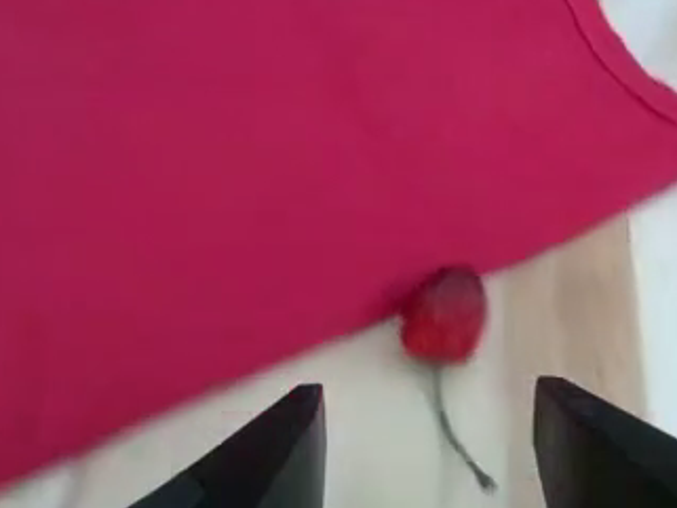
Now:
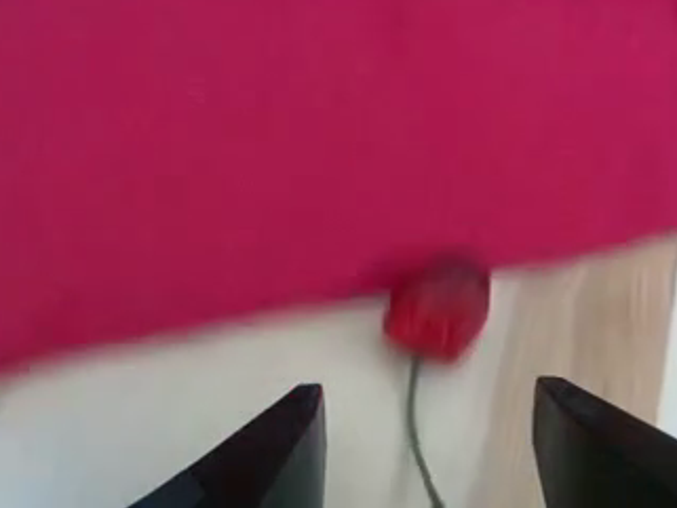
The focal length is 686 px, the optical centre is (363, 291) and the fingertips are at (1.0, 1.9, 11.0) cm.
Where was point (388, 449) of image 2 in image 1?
[428, 446]
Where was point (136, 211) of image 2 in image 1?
[161, 288]
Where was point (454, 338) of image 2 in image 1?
[464, 336]
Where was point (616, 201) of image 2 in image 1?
[567, 194]
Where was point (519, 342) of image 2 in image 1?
[517, 326]
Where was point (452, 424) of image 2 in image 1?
[479, 412]
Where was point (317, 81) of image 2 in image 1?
[290, 146]
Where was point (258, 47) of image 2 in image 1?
[232, 128]
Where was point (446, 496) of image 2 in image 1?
[490, 474]
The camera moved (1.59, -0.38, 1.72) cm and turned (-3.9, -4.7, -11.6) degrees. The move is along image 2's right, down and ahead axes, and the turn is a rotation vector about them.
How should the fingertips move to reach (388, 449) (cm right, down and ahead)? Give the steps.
Match in image 1: (428, 446)
Lens distortion: small
With the camera's turn undone = (428, 446) rotated by (3.9, 4.7, 11.6) degrees = (456, 415)
Disparity in x = 456 - 388 = 68 px
Pixels from centre = 456 - 363 = 93 px
Depth = (focal length * move right - pixels from centre * move ahead) / disparity = (686 * 1.59 - 93 * 1.72) / 68 = (1090.74 - 159.96) / 68 = 930.78 / 68 = 13.7 cm
Right of the camera = (x - centre x) * depth / focal length = (388 - 363) * 13.7 / 686 = 0.5 cm
Down from the camera = (y - centre y) * depth / focal length = (449 - 291) * 13.7 / 686 = 3.2 cm
From the fingertips = (right, down, depth) - fingertips = (0.5, 3.2, 13.7) - (1.0, 1.9, 11.0) = (-0.5, 1.3, 2.7) cm
Between the fingers? no
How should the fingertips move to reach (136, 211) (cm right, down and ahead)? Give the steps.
Match in image 1: (161, 288)
Lens distortion: small
With the camera's turn undone = (161, 288) rotated by (3.9, 4.7, 11.6) degrees = (229, 208)
Disparity in x = 229 - 136 = 93 px
Pixels from centre = 229 - 363 = -134 px
Depth = (focal length * move right - pixels from centre * move ahead) / disparity = (686 * 1.59 - (-134) * 1.72) / 93 = (1090.74 - (-230.48)) / 93 = 1321.22 / 93 = 14.2 cm
Right of the camera = (x - centre x) * depth / focal length = (136 - 363) * 14.2 / 686 = -4.7 cm
Down from the camera = (y - centre y) * depth / focal length = (211 - 291) * 14.2 / 686 = -1.7 cm
From the fingertips = (right, down, depth) - fingertips = (-4.7, -1.7, 14.2) - (1.0, 1.9, 11.0) = (-5.7, -3.6, 3.2) cm
Between the fingers? no
